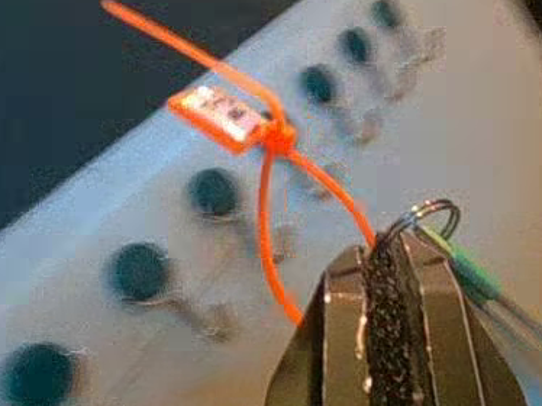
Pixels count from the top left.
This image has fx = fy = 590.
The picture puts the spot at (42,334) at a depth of 16.7 cm.
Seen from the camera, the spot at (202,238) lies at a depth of 20.3 cm.
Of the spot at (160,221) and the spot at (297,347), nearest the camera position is the spot at (297,347).
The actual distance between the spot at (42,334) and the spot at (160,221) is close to 4.9 cm.
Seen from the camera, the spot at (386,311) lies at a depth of 8.4 cm.
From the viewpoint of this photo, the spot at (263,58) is 24.3 cm away.
